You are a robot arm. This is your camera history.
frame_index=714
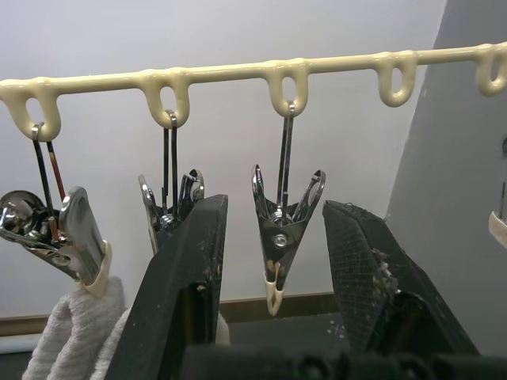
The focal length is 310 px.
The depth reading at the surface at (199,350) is 4.9 cm.
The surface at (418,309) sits 6.3 cm from the camera.
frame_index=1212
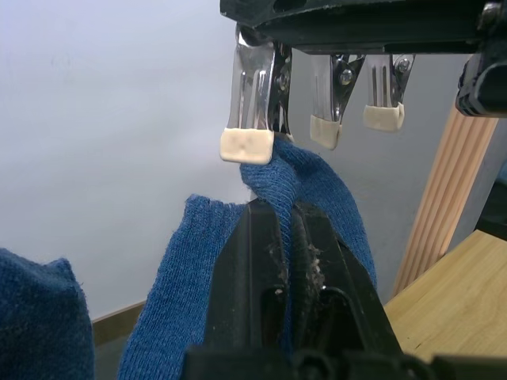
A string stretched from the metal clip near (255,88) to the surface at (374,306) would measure 8.2 cm.
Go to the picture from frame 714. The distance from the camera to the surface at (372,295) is 6.8 cm.
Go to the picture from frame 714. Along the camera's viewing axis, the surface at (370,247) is 7.2 cm out.
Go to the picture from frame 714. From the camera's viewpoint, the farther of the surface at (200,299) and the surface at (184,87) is the surface at (184,87).
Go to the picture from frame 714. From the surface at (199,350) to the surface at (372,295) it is 4.0 cm.
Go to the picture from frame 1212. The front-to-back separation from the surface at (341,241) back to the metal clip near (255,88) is 3.4 cm.
